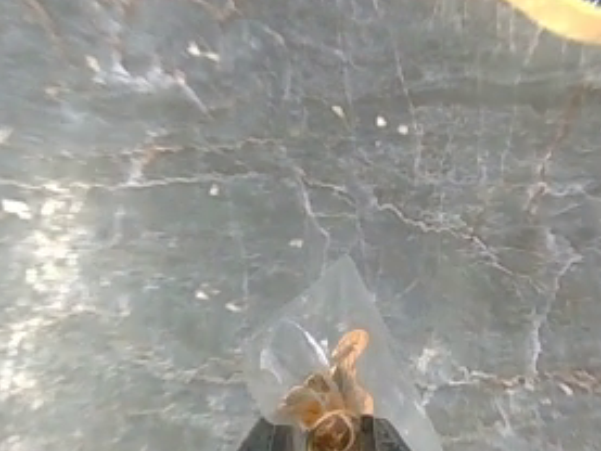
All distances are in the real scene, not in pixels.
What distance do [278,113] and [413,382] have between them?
0.09 metres

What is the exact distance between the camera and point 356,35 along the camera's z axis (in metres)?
0.27

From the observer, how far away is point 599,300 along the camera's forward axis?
0.858 ft

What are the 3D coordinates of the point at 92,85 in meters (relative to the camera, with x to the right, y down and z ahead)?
(-0.064, -0.042, 0.270)

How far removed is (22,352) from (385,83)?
0.468 ft

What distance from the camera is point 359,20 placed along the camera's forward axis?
0.26m

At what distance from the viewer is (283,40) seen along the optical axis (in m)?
0.27

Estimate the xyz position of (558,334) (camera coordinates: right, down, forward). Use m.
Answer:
(0.082, 0.035, 0.263)

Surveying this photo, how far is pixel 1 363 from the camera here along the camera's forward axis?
0.900ft

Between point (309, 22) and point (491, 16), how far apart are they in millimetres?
55

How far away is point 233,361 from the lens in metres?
0.27

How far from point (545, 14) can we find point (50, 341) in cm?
18.0

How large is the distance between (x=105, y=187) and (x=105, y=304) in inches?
1.45

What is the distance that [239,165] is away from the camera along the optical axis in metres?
0.27

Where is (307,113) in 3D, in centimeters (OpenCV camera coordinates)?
(0.2, -3.3, 26.6)

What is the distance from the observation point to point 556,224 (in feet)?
0.86

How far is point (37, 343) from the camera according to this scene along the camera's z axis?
27.3cm

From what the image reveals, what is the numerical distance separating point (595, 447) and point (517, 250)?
69mm
